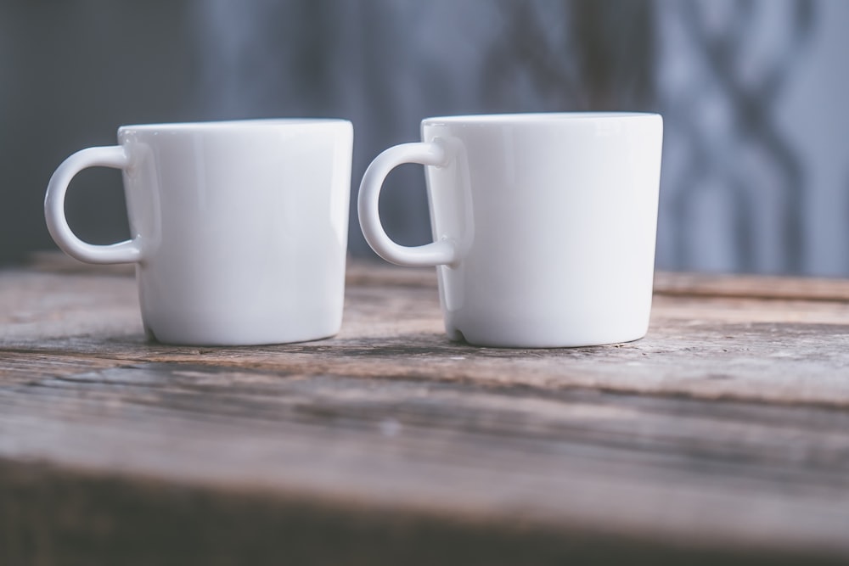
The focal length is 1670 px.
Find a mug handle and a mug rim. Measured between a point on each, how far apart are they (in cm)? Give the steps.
Mug handle: at (373, 215), depth ~ 60.0 cm
Mug rim: at (532, 118), depth ~ 64.2 cm
Difference in the image plane ~ 7.1 cm
Depth difference = 64.2 - 60.0 = 4.2 cm
Distance = sqrt(difference in the image plane**2 + depth difference**2) = sqrt(7.1**2 + 4.2**2) = 8.2 cm
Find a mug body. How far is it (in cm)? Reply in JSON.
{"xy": [546, 226], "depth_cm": 59.7}
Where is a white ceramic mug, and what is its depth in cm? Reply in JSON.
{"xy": [227, 226], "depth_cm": 61.3}
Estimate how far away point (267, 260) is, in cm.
61.9
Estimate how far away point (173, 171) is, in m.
0.613
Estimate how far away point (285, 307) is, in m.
0.623
